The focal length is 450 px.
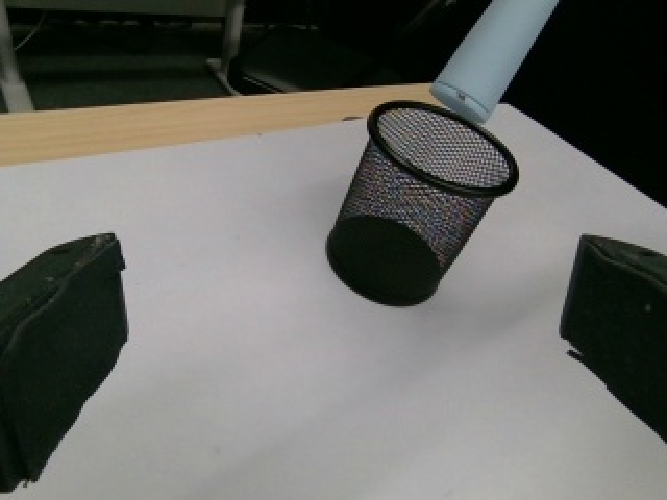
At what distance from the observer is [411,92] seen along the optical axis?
0.61 meters

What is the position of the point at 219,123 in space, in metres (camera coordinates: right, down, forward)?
(-0.109, -0.121, 0.431)

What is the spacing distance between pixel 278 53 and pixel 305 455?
40.50 inches

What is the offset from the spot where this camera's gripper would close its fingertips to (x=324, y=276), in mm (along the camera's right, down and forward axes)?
(-11, 15, 185)

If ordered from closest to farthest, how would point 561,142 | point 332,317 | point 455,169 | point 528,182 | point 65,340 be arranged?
point 65,340 → point 332,317 → point 455,169 → point 528,182 → point 561,142

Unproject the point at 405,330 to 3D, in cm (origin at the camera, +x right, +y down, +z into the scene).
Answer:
(4.4, 5.0, 28.4)

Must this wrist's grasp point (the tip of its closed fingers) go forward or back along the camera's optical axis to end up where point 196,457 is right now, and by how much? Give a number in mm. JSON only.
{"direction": "forward", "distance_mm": 84}

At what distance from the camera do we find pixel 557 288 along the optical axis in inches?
14.10

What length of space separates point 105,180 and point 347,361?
204 millimetres

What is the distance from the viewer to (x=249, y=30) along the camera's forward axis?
7.030 feet

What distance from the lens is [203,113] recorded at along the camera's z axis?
17.17 inches

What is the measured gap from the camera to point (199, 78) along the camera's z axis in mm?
1764

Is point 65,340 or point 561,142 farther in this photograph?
point 561,142

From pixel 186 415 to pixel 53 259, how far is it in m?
0.16

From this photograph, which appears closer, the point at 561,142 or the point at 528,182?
the point at 528,182

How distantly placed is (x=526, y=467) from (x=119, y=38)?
2097 mm

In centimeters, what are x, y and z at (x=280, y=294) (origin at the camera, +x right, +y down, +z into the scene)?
(-3.3, 2.7, 27.6)

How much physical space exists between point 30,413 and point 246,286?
0.21 metres

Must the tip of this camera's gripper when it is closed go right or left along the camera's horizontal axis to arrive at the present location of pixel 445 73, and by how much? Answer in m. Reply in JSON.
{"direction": "right", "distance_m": 0.045}

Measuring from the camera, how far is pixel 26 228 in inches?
10.09

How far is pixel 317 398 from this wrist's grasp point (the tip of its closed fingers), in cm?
14.4

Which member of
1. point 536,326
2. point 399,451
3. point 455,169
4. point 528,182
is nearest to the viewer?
point 399,451

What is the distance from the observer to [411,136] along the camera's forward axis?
299 millimetres

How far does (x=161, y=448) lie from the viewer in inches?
7.63

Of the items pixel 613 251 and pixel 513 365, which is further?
pixel 513 365

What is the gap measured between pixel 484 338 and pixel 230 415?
171mm

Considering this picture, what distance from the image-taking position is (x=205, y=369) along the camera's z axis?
0.23 meters
